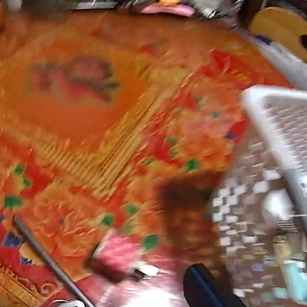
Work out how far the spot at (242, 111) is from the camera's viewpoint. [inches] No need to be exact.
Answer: about 16in
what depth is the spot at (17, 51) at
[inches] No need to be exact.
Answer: about 15in
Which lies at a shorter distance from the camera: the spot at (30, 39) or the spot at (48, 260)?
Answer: the spot at (48, 260)
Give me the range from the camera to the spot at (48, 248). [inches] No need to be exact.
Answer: about 8in
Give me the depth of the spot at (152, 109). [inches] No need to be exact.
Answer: about 14in
